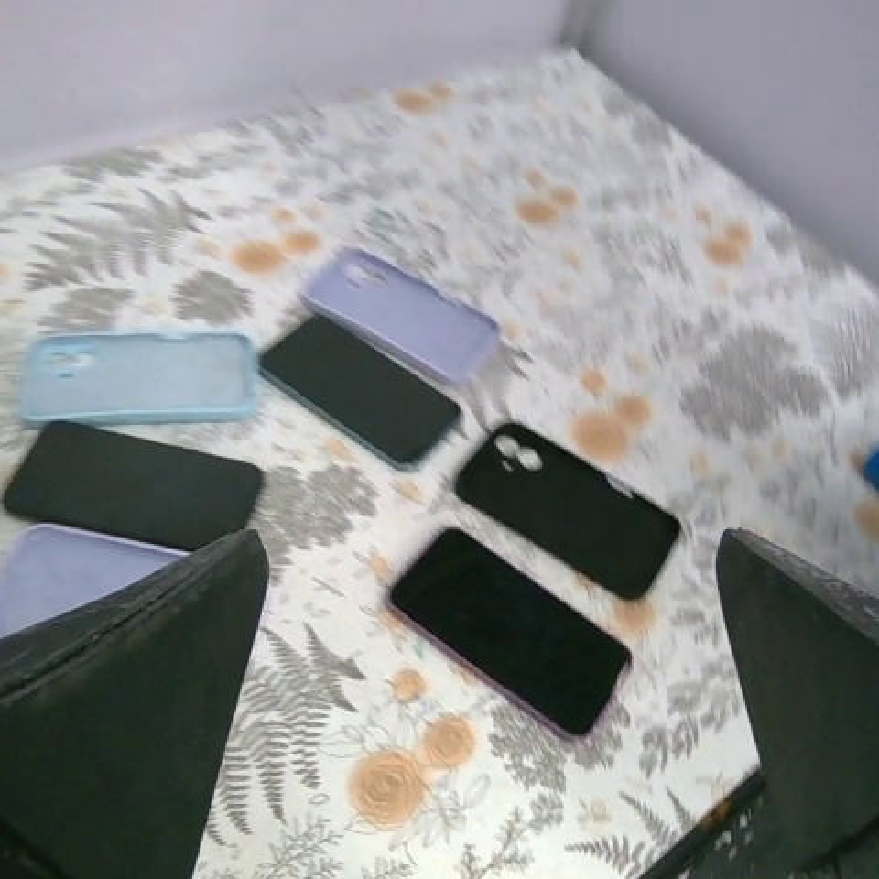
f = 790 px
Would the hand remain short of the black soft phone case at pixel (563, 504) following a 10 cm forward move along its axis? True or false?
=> True
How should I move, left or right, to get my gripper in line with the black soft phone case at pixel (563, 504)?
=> Right
